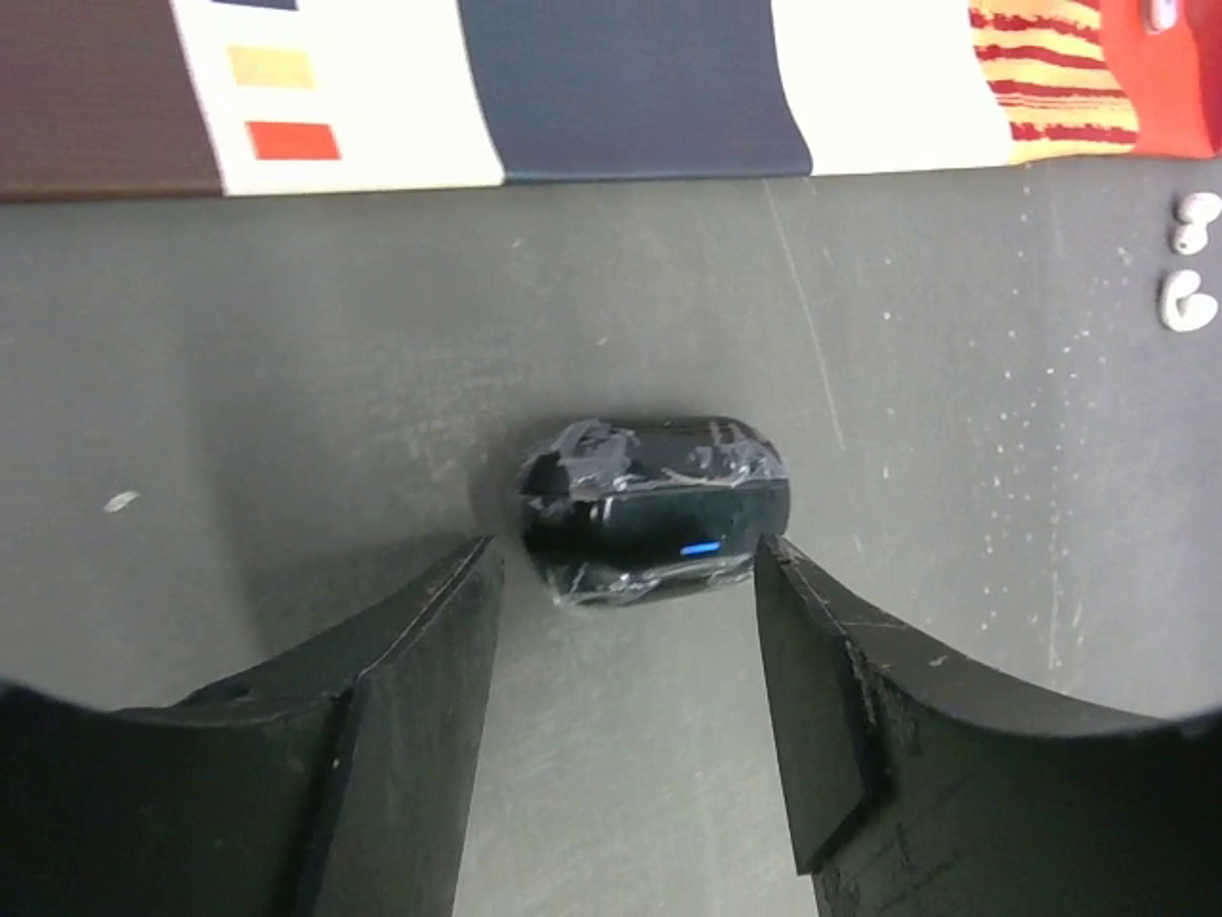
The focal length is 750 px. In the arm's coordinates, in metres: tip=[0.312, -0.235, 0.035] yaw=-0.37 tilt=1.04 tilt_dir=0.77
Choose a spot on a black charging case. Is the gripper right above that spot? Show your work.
Black charging case: pixel (652, 511)
Going straight down, the gripper lands at: (625, 555)
Error right in the picture: about 0.002 m
Error up in the picture: about 0.008 m
Picture right, in the arm's axes = (cos(yaw), sin(yaw)) = (cos(-0.37), sin(-0.37)) = (0.932, -0.362)
Picture up, in the arm's axes = (-sin(yaw), cos(yaw)) = (0.362, 0.932)
Move = error right * picture right + error up * picture up = 0.002 * (0.932, -0.362) + 0.008 * (0.362, 0.932) = (0.005, 0.007) m
Target = tip + move = (0.312, -0.235) + (0.005, 0.007) = (0.317, -0.228) m
Distance to move = sqrt(0.005^2 + 0.007^2) = 0.009 m
Lined up (within 0.02 m)? 0.009 < 0.02, so yes
